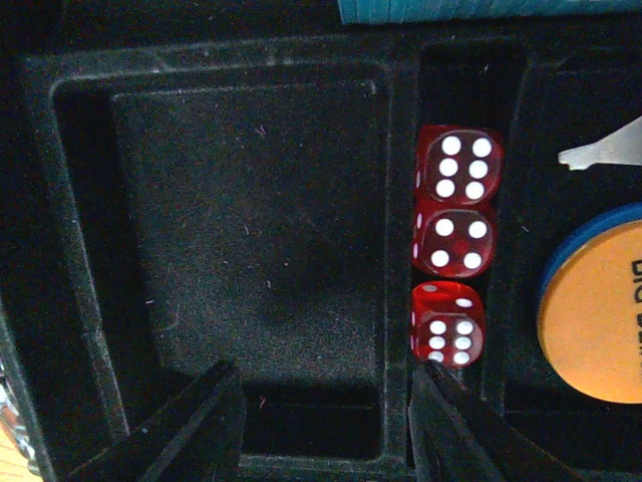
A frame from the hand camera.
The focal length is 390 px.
Prompt: Is point (133, 73) nearer than 43 millimetres to the camera or not? Format: JSON
Response: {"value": false}

Prompt: Point (550, 290) — depth in millimeters? Roughly is fine. Format: JSON
Response: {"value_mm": 94}

Prompt: What is the depth value of point (210, 445) in millimeters? Roughly is fine. Format: JSON
Response: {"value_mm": 72}

Prompt: Give me the depth of point (604, 92). I need it in millimeters. Roughly is fine. Format: JSON
Response: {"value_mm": 86}

Prompt: Estimate the camera's range to point (379, 260). I need it in millimeters. Roughly is fine. Format: JSON
Response: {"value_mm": 99}

Prompt: i need the depth for point (369, 168)
I need it in millimeters. Roughly is fine. Format: JSON
Response: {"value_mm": 96}

Prompt: Distance, point (550, 290) to point (210, 445) in millimeters? Roughly is fine. Format: JSON
Response: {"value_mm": 83}

Prompt: How far is point (127, 160) from me, looking through this camera in millimeters? Roughly is fine. Format: JSON
Response: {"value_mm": 101}

